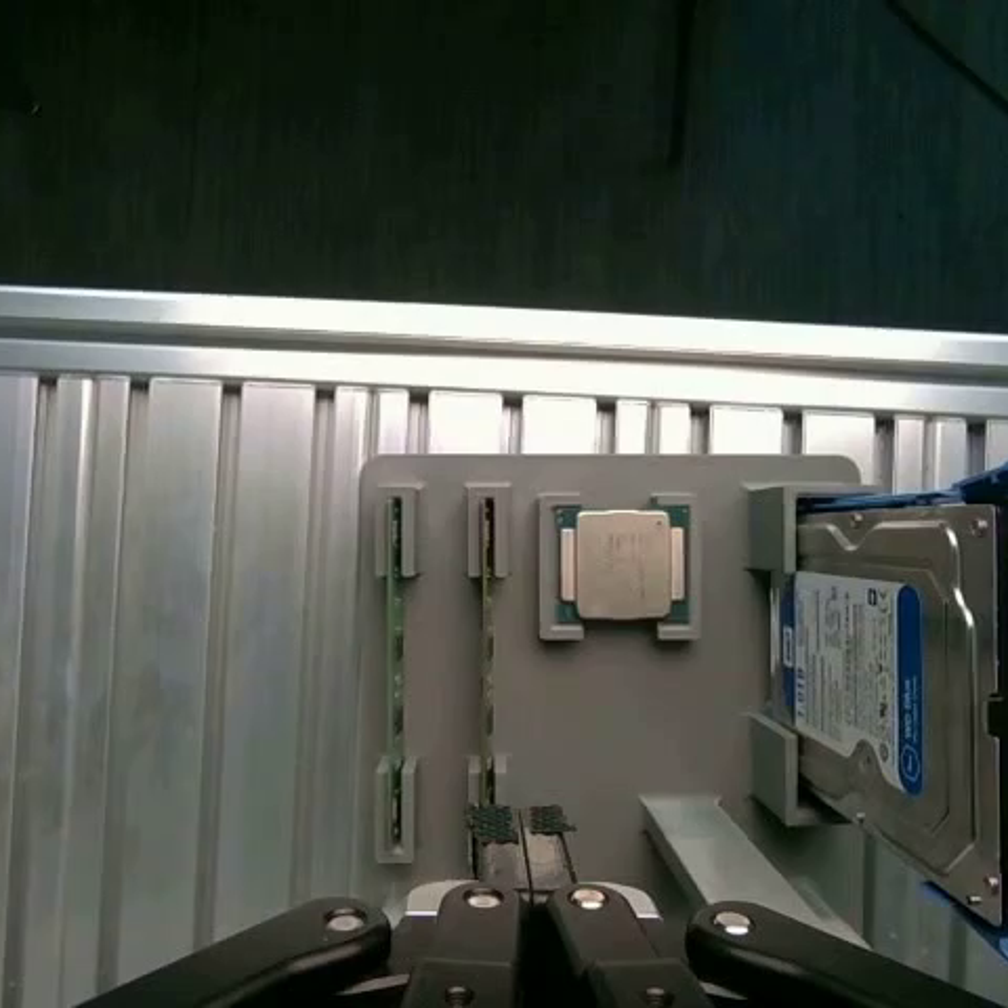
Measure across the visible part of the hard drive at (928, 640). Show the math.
Physical size ≈ 10.1 cm
Edges: (926, 507), (932, 883)
Apparent size = √((932 - 926)² + (883 - 507)²) = 376 px
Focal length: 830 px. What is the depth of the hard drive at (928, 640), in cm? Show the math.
Depth = focal length · physical size / apparent size = 830 · 10.1 / 376 = 22.3 cm
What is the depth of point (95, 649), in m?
0.348
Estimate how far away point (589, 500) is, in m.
0.343
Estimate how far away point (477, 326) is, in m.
0.352
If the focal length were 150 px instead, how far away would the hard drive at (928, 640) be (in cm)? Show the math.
Depth = focal length · physical size / apparent size = 150 · 10.1 / 376 = 4.0 cm
